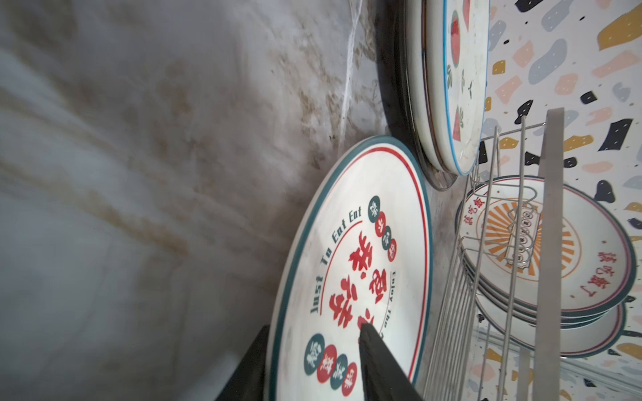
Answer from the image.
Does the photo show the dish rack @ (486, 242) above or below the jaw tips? Above.
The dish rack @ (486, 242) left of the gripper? No
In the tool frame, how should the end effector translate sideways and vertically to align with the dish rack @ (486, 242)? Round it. 0.24 meters right, 0.09 meters down.
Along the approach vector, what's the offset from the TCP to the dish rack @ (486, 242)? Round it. 0.19 meters forward.
